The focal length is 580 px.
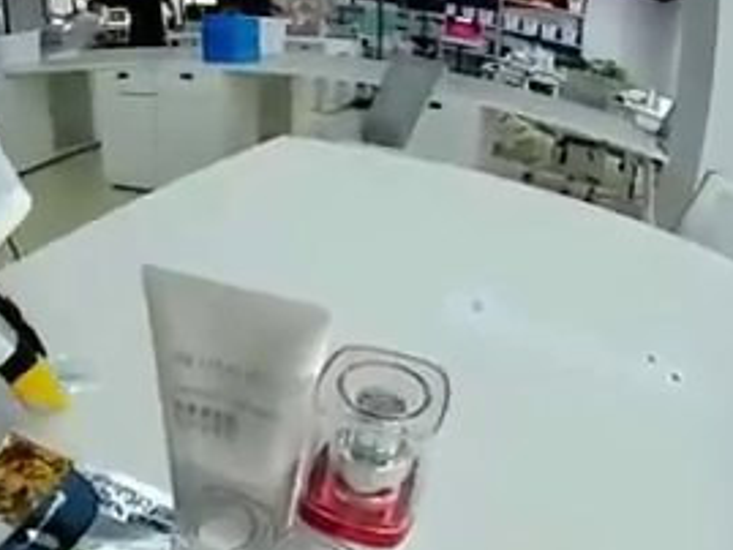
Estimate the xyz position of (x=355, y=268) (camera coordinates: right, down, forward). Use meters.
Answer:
(-0.011, -0.007, 0.620)

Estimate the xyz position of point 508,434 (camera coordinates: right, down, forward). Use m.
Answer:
(0.109, 0.109, 0.406)

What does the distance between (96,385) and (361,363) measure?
29.3cm

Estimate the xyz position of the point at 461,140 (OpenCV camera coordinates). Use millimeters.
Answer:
(414, -554, 2315)

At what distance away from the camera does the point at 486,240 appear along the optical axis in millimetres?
757

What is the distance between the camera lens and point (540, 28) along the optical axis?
17.583 feet

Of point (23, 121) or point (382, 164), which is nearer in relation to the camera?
point (382, 164)

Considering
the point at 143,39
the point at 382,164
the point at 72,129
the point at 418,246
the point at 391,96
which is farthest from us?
the point at 143,39

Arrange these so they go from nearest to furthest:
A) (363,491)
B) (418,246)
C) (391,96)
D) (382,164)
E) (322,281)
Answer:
1. (363,491)
2. (322,281)
3. (418,246)
4. (382,164)
5. (391,96)

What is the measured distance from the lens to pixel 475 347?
0.51m

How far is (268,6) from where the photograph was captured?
537.0 centimetres

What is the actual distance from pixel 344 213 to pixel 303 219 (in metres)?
0.07

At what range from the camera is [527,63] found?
15.876 feet

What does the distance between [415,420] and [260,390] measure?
0.05 meters

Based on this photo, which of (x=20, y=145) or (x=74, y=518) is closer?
(x=74, y=518)

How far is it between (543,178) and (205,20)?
2529 mm

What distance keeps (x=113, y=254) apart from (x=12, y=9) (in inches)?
226.35

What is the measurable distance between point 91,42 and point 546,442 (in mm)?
4296

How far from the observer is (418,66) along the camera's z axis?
2036mm

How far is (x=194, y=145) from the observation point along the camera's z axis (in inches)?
107.39

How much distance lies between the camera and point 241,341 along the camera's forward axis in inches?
6.37

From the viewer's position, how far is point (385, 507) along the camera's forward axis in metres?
0.17

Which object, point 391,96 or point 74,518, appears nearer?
point 74,518
